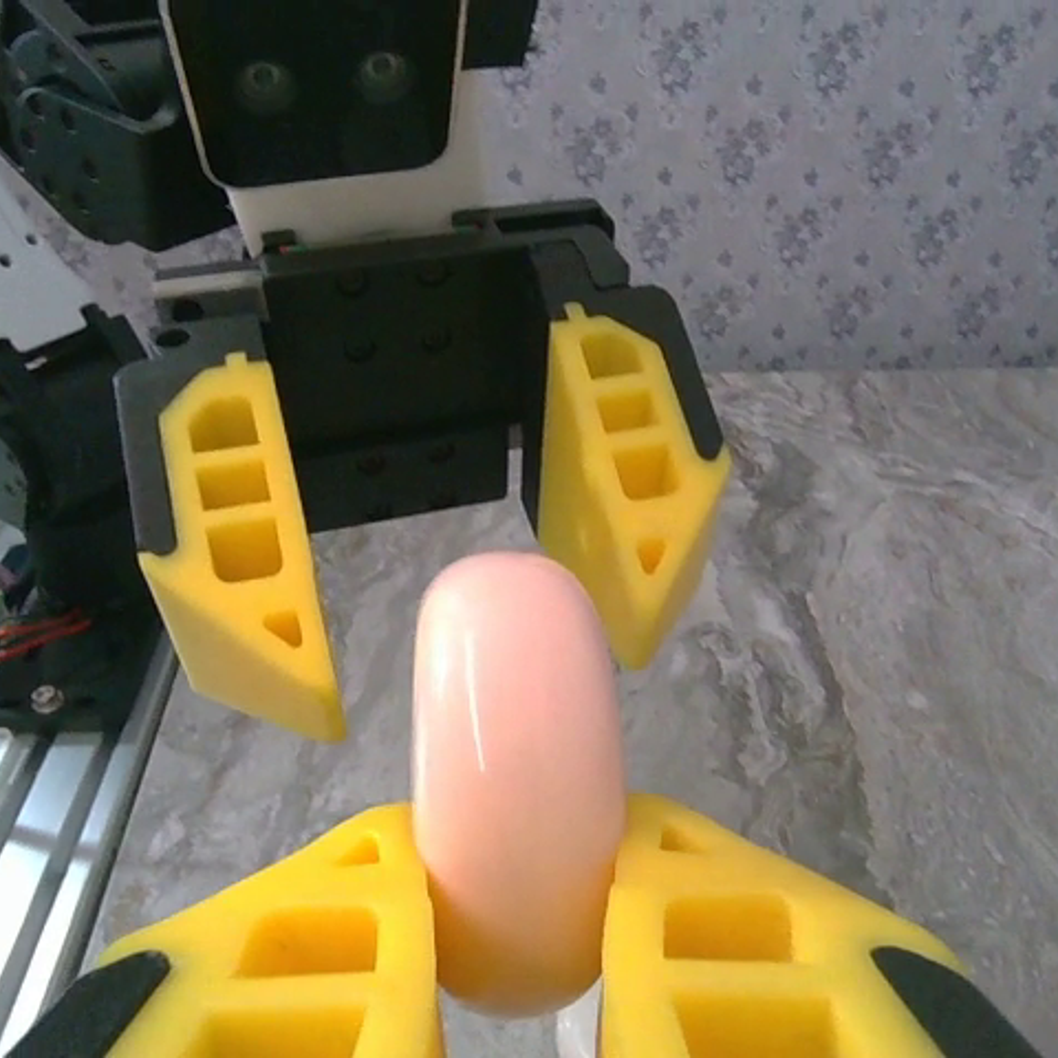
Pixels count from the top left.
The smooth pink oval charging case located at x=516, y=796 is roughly 2 cm across.
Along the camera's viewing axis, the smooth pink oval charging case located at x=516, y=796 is 7 cm out.
